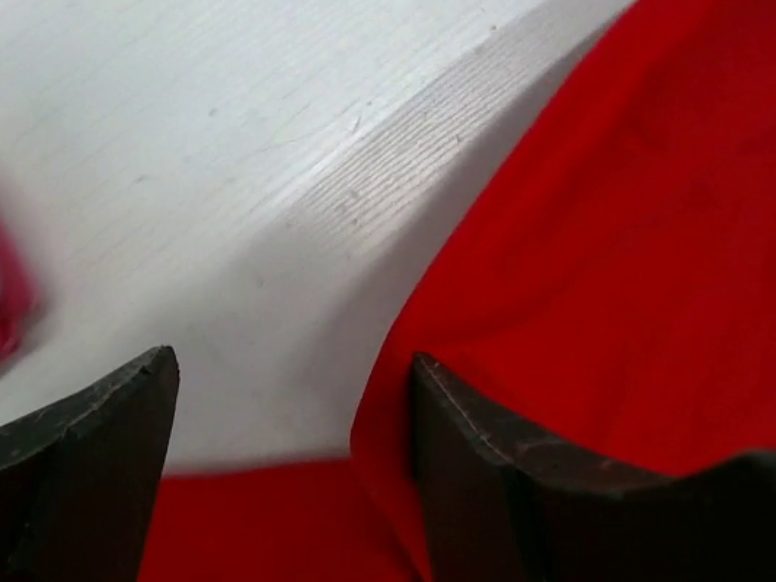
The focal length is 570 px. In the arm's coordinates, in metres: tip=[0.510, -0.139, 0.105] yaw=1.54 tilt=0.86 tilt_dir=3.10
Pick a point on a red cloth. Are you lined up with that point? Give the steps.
Red cloth: at (604, 293)
Where the gripper would land if lowered vertically: (295, 337)
Error right in the picture ≈ 0.110 m
Error up in the picture ≈ 0.017 m
Picture right, in the arm's axes = (cos(yaw), sin(yaw)) = (cos(1.54), sin(1.54)) = (0.031, 1.000)
Picture up, in the arm's axes = (-sin(yaw), cos(yaw)) = (-1.000, 0.031)
Move = error right * picture right + error up * picture up = 0.110 * (0.031, 1.000) + 0.017 * (-1.000, 0.031) = (-0.014, 0.111) m
Goal = tip + move = (0.510, -0.139) + (-0.014, 0.111) = (0.496, -0.028) m
Length of the move = sqrt((-0.014)^2 + 0.111^2) = 0.112 m
Lined up (within 0.02 m)? 0.112 >= 0.02, so no
